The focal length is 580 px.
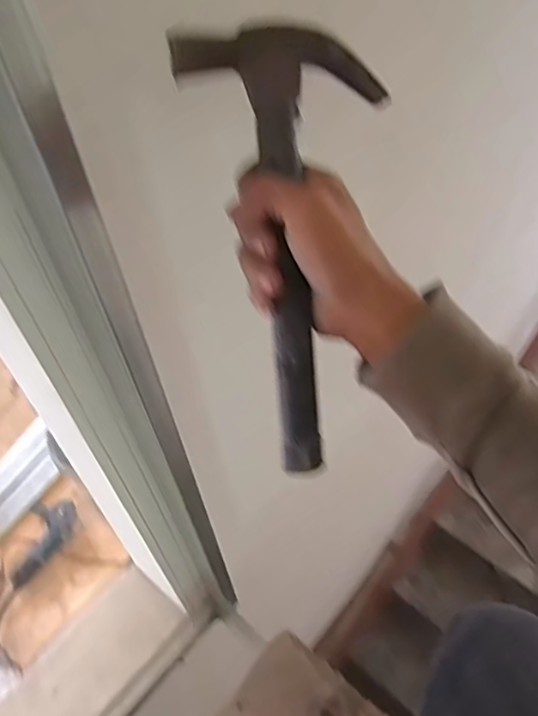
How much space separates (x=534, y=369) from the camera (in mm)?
2287

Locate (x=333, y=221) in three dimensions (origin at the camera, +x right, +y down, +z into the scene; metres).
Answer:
(0.037, -0.079, 0.341)

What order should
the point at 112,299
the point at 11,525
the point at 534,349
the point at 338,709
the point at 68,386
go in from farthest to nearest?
the point at 534,349, the point at 11,525, the point at 338,709, the point at 68,386, the point at 112,299

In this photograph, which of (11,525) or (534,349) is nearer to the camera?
(11,525)

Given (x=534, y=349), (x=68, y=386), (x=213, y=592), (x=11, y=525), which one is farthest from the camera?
(x=534, y=349)

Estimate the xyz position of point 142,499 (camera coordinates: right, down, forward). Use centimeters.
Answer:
(-14.7, 16.4, 66.9)

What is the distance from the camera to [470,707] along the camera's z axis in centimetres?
55.7

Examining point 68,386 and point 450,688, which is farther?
point 450,688

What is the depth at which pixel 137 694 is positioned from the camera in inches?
34.15

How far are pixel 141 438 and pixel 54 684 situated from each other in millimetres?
521

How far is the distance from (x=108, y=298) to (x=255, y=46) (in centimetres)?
18.8

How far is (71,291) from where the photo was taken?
17.44 inches

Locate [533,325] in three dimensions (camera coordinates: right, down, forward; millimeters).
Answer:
(1010, -124, 2261)

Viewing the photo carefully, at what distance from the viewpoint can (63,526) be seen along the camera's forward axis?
163.8 centimetres

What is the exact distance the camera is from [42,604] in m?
1.54

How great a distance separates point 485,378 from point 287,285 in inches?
5.20

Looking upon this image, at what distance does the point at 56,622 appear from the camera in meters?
1.52

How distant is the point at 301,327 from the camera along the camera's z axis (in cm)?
37.6

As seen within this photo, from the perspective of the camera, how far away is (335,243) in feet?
1.13

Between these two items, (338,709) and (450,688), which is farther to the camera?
(338,709)

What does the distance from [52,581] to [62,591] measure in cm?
4.0

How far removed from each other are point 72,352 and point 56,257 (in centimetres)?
9.2

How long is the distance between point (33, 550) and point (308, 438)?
149.7 centimetres
